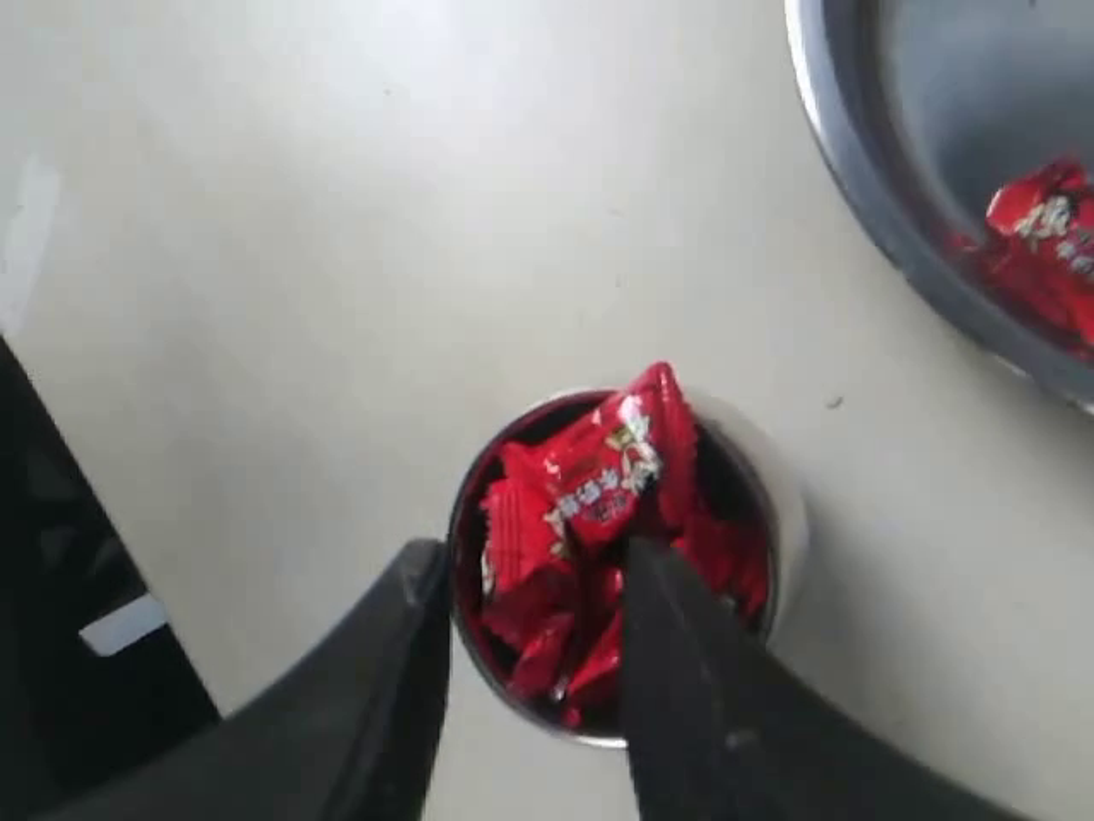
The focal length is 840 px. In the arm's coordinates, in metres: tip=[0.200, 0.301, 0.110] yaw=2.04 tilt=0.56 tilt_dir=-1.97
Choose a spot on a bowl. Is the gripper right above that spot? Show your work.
Bowl: at (723, 469)
Going straight down, the gripper lands at: (612, 562)
Error right in the image ≈ 0.019 m
Error up in the image ≈ 0.017 m
Image right, in the arm's axes = (cos(yaw), sin(yaw)) = (cos(2.04), sin(2.04)) = (-0.452, 0.892)
Image up, in the arm's axes = (-sin(yaw), cos(yaw)) = (-0.892, -0.452)
Move = error right × image right + error up × image up = 0.019 × (-0.452, 0.892) + 0.017 × (-0.892, -0.452) = (-0.024, 0.009) m
Target = tip + move = (0.200, 0.301) + (-0.024, 0.009) = (0.176, 0.310) m
Length of the move = √((-0.024)² + 0.009²) = 0.026 m
Lined up (within 0.02 m)? 0.026 ≥ 0.02, so no
